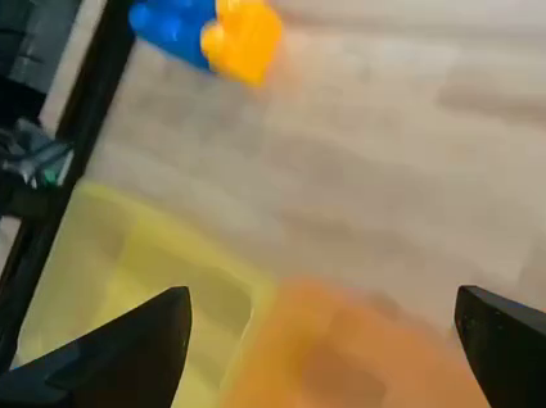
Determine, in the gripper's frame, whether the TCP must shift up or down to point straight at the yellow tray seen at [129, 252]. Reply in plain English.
To aim directly at the yellow tray seen at [129, 252], the end effector must shift, in its own frame, down.
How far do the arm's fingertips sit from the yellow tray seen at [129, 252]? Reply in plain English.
From the fingertips, the distance to the yellow tray seen at [129, 252] comes to 38.0 centimetres.
